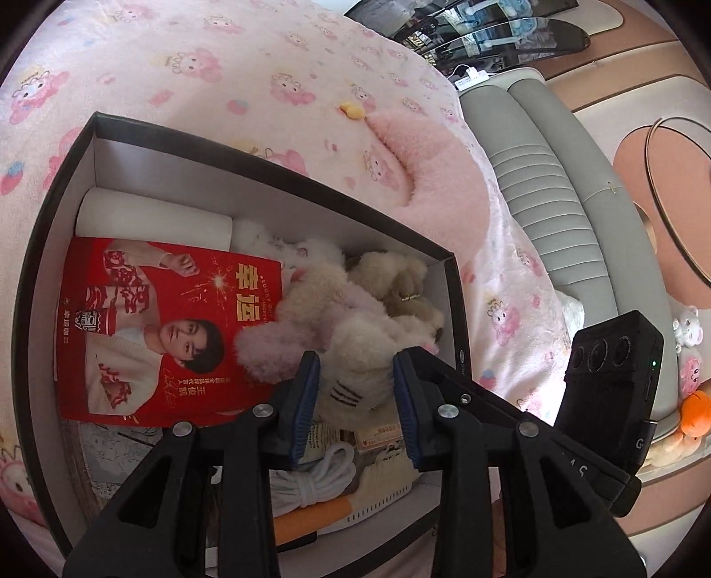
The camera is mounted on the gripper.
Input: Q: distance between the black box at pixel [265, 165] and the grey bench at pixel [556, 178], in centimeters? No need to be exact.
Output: The distance is about 96 cm.
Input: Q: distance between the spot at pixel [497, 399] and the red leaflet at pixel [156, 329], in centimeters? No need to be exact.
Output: The distance is about 16 cm.
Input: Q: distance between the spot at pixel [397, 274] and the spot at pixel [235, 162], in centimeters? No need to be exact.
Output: The distance is about 14 cm.
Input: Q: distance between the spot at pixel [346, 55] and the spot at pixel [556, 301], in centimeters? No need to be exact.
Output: The distance is about 75 cm.
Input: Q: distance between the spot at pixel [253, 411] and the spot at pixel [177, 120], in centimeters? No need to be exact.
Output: The distance is about 27 cm.
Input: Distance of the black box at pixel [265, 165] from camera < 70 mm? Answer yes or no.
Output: no
